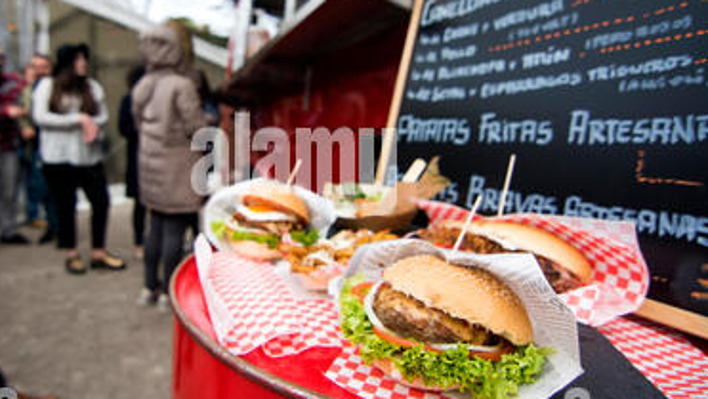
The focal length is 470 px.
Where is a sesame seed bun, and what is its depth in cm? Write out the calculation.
Position in the image: (462, 294)
Edge pixels: (390, 266), (531, 325)
Apparent size = √((531 − 390)² + (325 − 266)²) = 153 px
True size ≈ 10.5 cm
Distance = focal length × true size ÷ apparent size = 470 × 10.5 ÷ 153 = 32.3 cm
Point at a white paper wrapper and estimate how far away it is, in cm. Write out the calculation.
Position in the image: (531, 296)
Edge pixels: (376, 243), (581, 373)
Apparent size = √((581 − 376)² + (373 − 243)²) = 243 px
True size ≈ 15.5 cm
Distance = focal length × true size ÷ apparent size = 470 × 15.5 ÷ 243 = 30.0 cm
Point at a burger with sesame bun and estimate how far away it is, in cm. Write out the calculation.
Position in the image: (443, 329)
Edge pixels: (340, 294), (544, 361)
Apparent size = √((544 − 340)² + (361 − 294)²) = 215 px
True size ≈ 14.7 cm
Distance = focal length × true size ÷ apparent size = 470 × 14.7 ÷ 215 = 32.1 cm
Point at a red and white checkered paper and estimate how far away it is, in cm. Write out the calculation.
Position in the image: (596, 249)
Edge pixels: (420, 201), (647, 289)
Apparent size = √((647 − 420)² + (289 − 201)²) = 243 px
True size ≈ 19.6 cm
Distance = focal length × true size ÷ apparent size = 470 × 19.6 ÷ 243 = 37.9 cm
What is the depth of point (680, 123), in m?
0.369
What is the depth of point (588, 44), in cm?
43.6
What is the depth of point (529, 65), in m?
0.485
